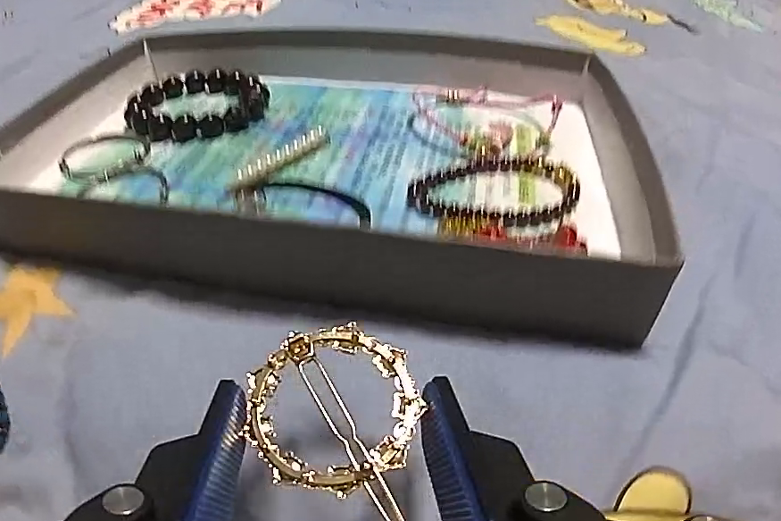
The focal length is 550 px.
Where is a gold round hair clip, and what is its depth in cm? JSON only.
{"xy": [368, 465], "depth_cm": 11.3}
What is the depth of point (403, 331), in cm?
17.1
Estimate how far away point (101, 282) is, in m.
0.201
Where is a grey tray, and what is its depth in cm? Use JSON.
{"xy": [447, 279], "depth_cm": 16.2}
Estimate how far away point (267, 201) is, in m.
0.233
